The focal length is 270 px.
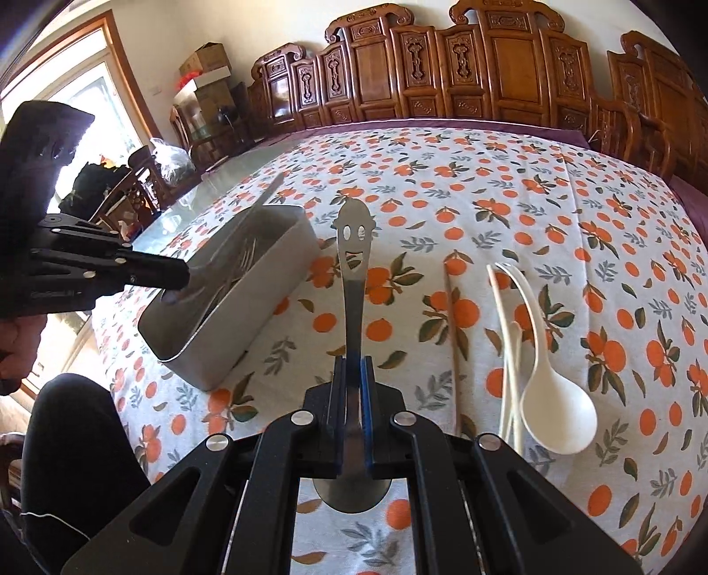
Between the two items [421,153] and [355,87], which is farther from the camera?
[355,87]

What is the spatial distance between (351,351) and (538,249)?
22.3 centimetres

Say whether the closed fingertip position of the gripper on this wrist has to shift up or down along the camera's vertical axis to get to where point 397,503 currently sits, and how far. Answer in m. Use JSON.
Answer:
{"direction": "down", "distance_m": 0.084}

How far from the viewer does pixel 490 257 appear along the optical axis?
0.232m

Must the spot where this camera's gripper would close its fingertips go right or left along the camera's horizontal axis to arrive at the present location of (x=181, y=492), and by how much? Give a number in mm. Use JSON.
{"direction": "left", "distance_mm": 46}

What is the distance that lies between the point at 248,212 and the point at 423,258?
0.225 m

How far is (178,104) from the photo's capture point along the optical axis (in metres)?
1.329

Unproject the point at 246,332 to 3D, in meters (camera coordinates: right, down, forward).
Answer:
(-0.095, 0.030, 0.230)

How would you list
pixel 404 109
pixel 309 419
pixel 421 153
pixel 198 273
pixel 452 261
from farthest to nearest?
pixel 404 109
pixel 421 153
pixel 198 273
pixel 452 261
pixel 309 419

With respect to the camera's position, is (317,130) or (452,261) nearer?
(452,261)

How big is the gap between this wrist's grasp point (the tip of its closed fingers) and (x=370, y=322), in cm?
9.4

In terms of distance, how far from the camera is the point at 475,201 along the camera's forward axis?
297mm

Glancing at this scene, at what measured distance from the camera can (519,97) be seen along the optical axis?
29.02 inches

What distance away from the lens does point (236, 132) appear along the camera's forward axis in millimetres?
1528

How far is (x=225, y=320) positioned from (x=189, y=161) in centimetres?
192.6

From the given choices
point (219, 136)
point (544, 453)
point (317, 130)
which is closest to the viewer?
point (544, 453)

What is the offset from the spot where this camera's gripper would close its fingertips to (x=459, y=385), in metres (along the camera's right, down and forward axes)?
(0.070, 0.021, 0.036)

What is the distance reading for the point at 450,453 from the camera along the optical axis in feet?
0.204

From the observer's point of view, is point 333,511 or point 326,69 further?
point 326,69

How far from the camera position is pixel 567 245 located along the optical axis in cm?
21.4

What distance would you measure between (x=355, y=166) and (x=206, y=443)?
489 mm

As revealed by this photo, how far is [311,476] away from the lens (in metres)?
0.066

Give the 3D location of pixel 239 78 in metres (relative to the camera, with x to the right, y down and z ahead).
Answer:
(-0.873, -1.701, 1.451)

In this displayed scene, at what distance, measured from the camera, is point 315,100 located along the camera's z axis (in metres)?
1.298

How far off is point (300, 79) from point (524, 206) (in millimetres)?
1663

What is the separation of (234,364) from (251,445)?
0.557ft

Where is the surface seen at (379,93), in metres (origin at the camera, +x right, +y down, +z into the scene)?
(0.137, -1.037, 1.088)
